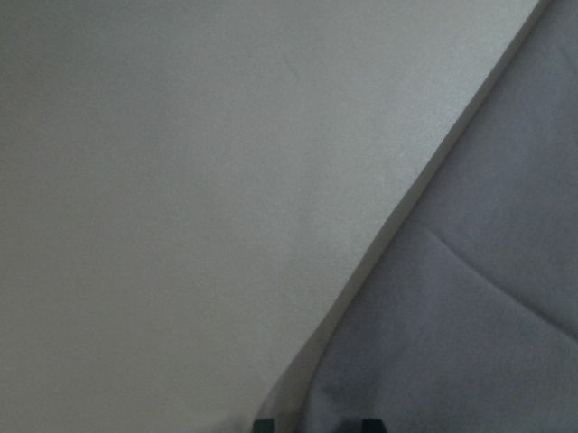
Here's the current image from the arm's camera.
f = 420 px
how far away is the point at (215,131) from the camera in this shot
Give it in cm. approx. 16.7 cm
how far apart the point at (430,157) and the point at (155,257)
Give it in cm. approx. 12.5 cm
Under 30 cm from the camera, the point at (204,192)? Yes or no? yes
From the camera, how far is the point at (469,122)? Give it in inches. approx. 7.7 in
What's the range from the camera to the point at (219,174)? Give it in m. approx. 0.166 m
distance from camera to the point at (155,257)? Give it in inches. approx. 6.2 in
